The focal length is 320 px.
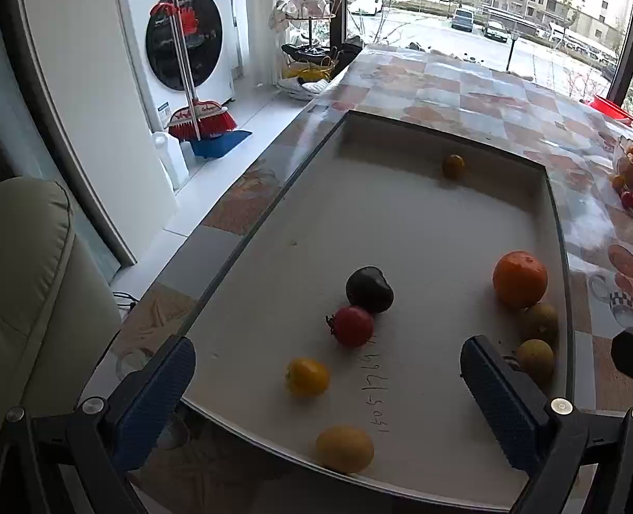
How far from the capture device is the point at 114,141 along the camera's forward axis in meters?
0.685

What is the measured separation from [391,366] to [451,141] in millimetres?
210

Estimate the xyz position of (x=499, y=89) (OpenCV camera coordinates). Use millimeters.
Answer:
(311, -284, 431)

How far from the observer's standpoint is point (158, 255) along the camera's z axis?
935mm

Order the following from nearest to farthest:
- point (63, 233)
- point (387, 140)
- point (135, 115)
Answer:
point (387, 140), point (63, 233), point (135, 115)

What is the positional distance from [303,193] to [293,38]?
5.532 ft

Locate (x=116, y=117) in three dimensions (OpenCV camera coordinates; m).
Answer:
(-0.521, -0.352, 0.662)

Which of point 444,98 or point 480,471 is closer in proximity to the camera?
point 480,471

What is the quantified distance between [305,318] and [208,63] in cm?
147.0

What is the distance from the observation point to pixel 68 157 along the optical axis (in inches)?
22.50

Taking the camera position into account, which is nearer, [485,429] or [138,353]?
[485,429]

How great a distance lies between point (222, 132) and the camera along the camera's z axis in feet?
3.754

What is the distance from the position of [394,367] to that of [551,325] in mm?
99

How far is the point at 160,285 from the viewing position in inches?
8.16

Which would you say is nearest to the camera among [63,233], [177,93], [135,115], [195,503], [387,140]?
[195,503]

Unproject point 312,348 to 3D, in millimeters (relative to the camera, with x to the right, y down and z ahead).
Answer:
(-3, 51, 175)

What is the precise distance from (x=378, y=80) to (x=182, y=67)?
32.94 inches

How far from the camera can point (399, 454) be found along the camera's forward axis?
0.136 metres

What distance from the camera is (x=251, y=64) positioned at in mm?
1585

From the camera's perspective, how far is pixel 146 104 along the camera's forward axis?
3.419 ft

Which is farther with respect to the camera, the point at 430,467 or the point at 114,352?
the point at 114,352

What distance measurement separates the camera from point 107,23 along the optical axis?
49.2 centimetres

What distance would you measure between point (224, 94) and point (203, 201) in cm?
75.2
